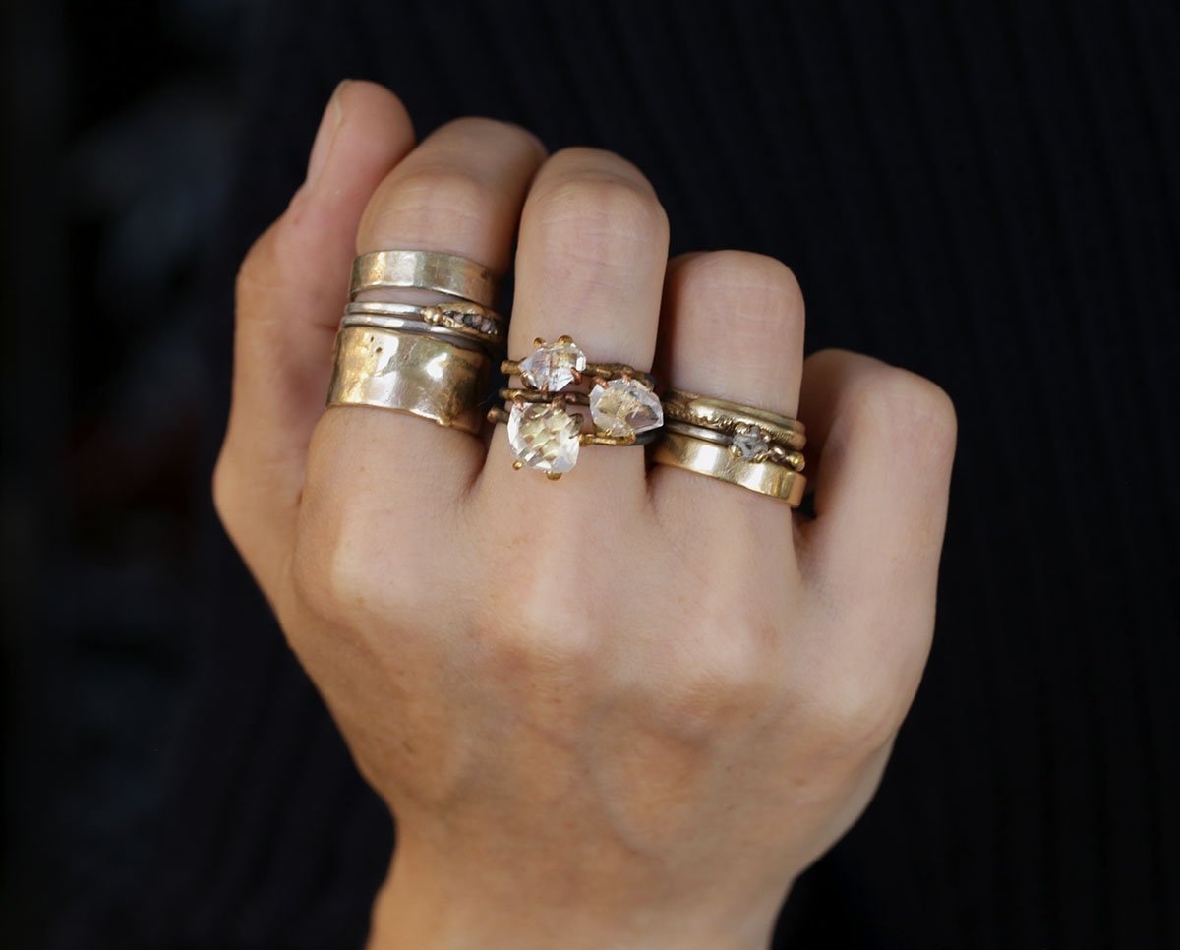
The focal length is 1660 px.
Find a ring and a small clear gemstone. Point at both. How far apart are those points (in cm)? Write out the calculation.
Ring: at (562, 426), depth ≈ 20.8 cm
Small clear gemstone: at (624, 407), depth ≈ 21.1 cm
Offset in the image plane ≈ 0.8 cm
Depth offset = 21.1 − 20.8 = 0.3 cm
Distance = √(offset in the image plane² + depth offset²) = √(0.8² + 0.3²) = 0.9 cm
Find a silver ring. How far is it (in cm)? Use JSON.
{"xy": [432, 321], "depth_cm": 21.7}
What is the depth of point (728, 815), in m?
0.23
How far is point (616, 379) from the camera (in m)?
0.21
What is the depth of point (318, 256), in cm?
24.3
